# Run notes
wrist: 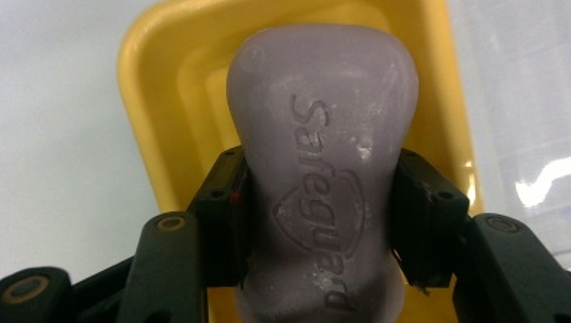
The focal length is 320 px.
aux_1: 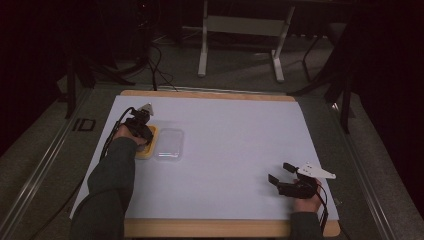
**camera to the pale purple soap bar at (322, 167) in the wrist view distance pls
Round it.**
0.07 m

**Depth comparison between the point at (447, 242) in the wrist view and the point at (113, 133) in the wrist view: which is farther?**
The point at (113, 133) in the wrist view

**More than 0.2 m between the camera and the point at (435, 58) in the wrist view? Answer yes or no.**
No

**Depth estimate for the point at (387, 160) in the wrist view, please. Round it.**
0.08 m

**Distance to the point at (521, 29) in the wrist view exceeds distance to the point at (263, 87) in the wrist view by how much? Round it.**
0.04 m

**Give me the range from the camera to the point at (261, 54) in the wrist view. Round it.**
0.07 m

